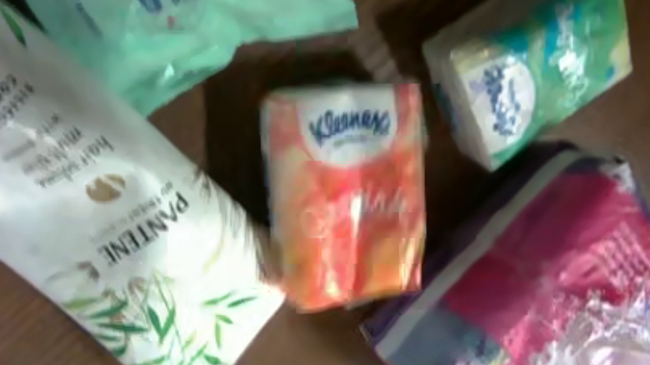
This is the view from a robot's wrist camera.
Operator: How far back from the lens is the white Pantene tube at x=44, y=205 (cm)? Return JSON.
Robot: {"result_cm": 14.6}
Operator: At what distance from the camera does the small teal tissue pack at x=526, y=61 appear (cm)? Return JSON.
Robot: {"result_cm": 18.2}
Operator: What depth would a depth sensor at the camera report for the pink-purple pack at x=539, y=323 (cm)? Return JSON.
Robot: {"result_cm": 19.0}
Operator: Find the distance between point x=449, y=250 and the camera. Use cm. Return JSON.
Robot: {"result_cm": 21.7}
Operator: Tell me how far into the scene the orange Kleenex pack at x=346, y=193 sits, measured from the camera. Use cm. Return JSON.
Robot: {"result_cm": 17.6}
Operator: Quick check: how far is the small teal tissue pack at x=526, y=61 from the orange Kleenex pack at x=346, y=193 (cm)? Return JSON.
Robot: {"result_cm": 7.8}
